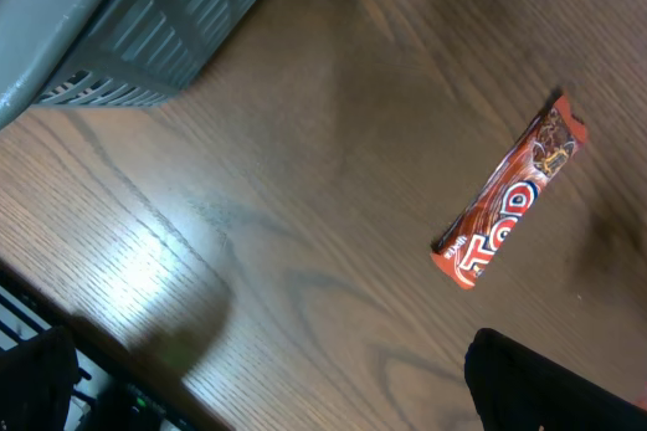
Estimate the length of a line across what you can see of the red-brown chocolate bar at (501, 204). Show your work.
True size ≈ 17.6 cm
Opposite edges: (447, 273), (571, 117)
Size in the image = √((571 - 447)² + (273 - 117)²) = 199 px
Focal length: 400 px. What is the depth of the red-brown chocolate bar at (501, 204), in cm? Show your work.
Depth = focal length · true size / size in the image = 400 · 17.6 / 199 = 35.4 cm
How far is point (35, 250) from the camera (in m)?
0.379
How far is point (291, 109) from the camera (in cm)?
36.1
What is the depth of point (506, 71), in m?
0.356
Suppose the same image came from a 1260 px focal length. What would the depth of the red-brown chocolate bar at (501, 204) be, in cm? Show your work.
Depth = focal length · true size / size in the image = 1260 · 17.6 / 199 = 111.4 cm
